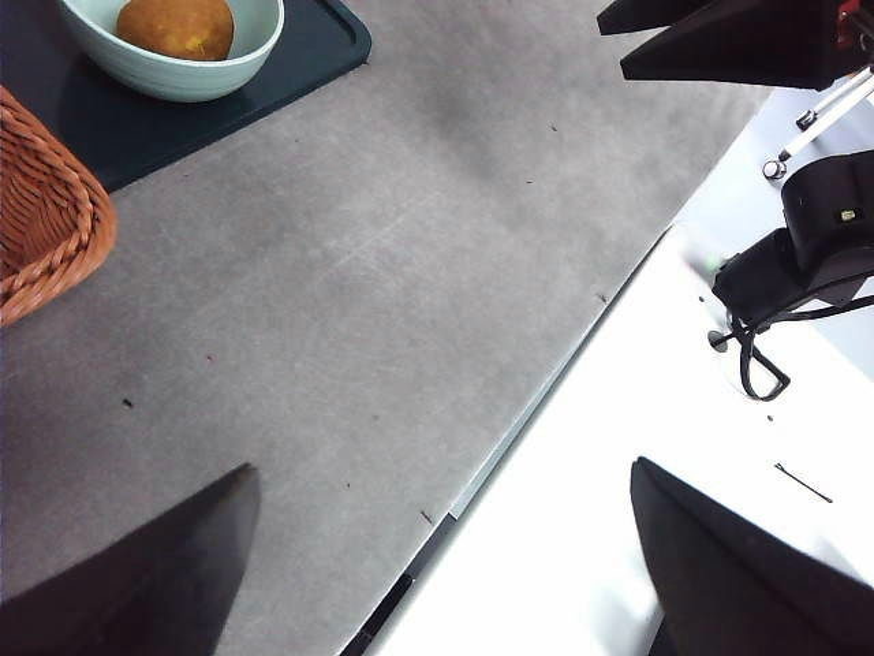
**Question:** When listing objects in order starting from the image's left edge, does the brownish-orange fruit come after or before the gripper?
**Answer:** before

**Question:** If this image were split down the middle into two tiles, which tile would lack the part of the wicker basket located at (56, 208), right or left?
**Answer:** right

**Question:** If this photo were printed mirror-reversed across a two-page spread, which page would the brownish-orange fruit be on, left or right?
**Answer:** right

